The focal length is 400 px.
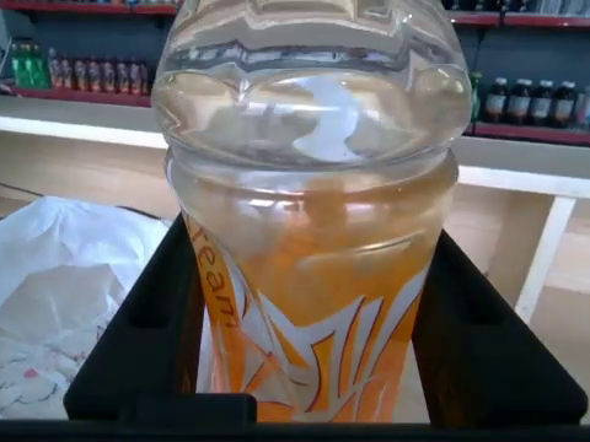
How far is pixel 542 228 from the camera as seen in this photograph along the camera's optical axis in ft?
1.528

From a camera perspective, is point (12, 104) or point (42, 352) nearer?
point (42, 352)

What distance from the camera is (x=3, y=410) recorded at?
323mm

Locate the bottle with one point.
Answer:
(310, 246)

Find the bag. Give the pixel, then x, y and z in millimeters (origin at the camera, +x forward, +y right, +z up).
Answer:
[16, 306], at (418, -302, -93)

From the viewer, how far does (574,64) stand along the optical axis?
1.682m

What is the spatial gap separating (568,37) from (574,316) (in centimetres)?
161.2

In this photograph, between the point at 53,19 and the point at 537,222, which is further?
the point at 53,19

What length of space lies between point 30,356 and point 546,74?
2.008m

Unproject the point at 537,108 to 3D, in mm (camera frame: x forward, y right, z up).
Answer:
(1674, 974, 453)

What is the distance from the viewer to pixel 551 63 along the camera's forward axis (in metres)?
1.698

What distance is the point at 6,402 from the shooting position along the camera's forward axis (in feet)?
1.083

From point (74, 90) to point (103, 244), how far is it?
1.697 m

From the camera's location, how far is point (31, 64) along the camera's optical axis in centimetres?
172.9

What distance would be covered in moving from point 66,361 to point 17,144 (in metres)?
0.454

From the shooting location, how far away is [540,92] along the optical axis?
1.679 meters

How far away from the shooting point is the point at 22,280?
0.425m

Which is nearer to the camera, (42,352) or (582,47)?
(42,352)

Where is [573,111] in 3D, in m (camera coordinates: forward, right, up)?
(1.652, 1.099, 0.436)
